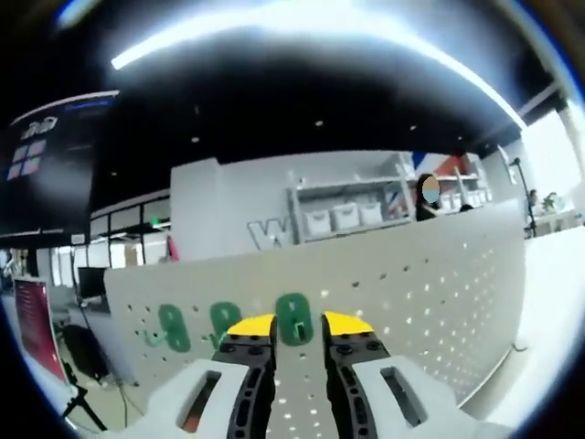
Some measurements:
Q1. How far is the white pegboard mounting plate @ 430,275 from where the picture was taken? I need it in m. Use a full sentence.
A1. The distance between the lens and the white pegboard mounting plate @ 430,275 is 0.15 metres.

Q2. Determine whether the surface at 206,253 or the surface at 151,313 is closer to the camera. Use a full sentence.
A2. Between the surface at 206,253 and the surface at 151,313, the lens is nearest to the surface at 151,313.

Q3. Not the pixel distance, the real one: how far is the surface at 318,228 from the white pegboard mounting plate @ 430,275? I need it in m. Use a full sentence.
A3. The white pegboard mounting plate @ 430,275 lies at a distance from the surface at 318,228 of about 1.91 metres.

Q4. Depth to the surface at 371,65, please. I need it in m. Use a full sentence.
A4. From the lens, the surface at 371,65 is about 1.45 metres away.

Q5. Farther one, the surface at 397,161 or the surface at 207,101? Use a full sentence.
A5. Depth comparison of the surface at 397,161 and the surface at 207,101: the farther is the surface at 397,161.

